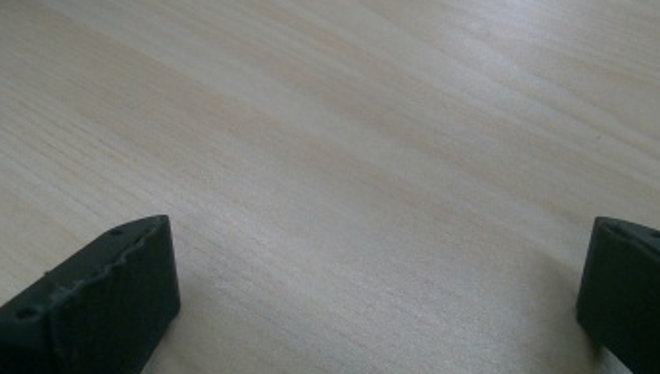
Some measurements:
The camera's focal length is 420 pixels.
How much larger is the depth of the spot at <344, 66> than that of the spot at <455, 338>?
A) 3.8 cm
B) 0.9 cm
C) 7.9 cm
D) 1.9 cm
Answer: A
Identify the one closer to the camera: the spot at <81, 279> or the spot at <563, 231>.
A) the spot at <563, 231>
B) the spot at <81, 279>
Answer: B
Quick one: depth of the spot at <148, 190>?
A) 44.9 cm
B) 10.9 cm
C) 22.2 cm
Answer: B
